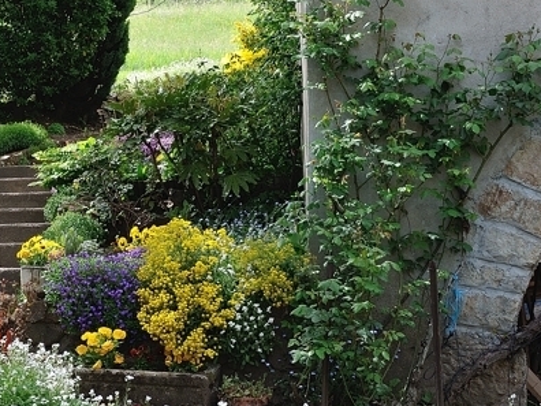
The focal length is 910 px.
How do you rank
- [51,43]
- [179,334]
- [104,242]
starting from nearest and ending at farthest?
1. [179,334]
2. [104,242]
3. [51,43]

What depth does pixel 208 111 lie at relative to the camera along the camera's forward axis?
731 cm

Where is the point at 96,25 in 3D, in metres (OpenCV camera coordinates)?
(-2.41, -2.47, 12.43)

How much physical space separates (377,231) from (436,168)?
0.57 m

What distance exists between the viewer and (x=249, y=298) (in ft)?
19.1

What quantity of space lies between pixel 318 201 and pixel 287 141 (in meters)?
2.03

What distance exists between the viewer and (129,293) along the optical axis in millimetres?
5845

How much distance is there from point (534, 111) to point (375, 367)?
5.83 ft

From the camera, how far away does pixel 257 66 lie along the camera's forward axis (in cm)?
888

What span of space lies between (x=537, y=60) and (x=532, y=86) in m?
0.15

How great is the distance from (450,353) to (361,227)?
97 cm

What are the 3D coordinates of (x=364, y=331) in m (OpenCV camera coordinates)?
(0.53, 0.73, 5.26)

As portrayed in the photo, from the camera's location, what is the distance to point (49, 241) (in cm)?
674

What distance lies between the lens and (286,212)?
19.3 feet

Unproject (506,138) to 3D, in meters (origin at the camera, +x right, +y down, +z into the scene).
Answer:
(1.43, -0.39, 5.74)

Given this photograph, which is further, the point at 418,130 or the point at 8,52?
the point at 8,52

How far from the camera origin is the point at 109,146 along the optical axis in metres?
8.52

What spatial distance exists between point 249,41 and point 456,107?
4.20 meters

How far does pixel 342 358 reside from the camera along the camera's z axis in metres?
5.34

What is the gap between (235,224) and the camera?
7.26 metres

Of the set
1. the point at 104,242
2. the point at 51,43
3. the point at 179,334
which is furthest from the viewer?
the point at 51,43

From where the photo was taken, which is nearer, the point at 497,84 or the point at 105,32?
the point at 497,84
